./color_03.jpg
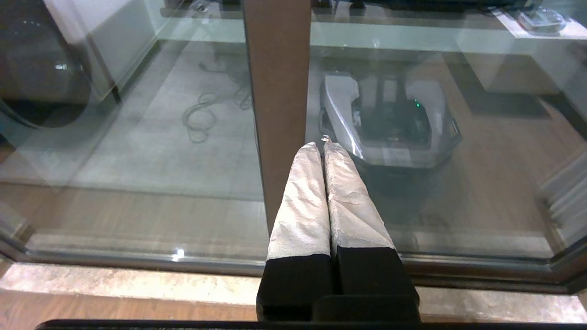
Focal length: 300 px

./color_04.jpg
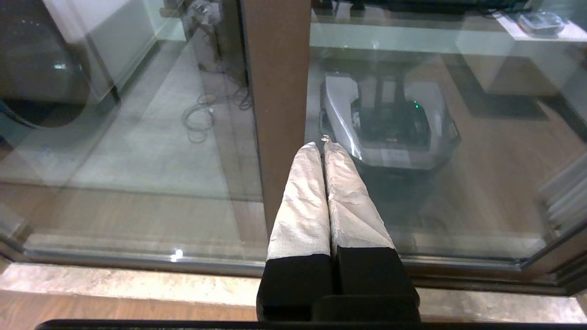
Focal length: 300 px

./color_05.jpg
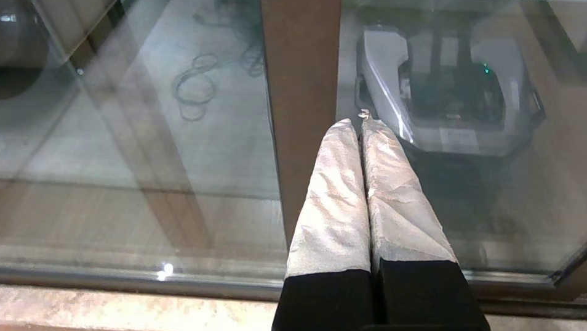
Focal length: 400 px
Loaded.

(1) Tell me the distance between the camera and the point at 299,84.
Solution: I'd say 206 millimeters.
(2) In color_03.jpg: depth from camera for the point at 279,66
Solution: About 176 millimeters.
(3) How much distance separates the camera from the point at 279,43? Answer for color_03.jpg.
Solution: Its depth is about 165 millimeters.
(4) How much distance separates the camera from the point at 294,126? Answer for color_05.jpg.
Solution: Somewhere near 234 millimeters.
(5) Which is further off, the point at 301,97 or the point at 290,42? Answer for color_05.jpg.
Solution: That would be the point at 301,97.
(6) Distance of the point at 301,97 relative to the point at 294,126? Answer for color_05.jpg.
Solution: The distance is about 25 millimeters.
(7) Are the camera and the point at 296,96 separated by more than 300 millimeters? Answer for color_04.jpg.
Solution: no
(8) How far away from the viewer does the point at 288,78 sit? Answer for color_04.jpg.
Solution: The point at 288,78 sits about 181 millimeters away.
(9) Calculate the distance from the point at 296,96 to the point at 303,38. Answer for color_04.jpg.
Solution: It comes to 40 millimeters.
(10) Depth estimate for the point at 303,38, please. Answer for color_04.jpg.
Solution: I'd say 160 millimeters.
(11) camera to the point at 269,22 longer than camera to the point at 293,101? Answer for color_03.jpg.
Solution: no
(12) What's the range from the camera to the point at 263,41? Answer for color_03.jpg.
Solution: It's 163 millimeters away.
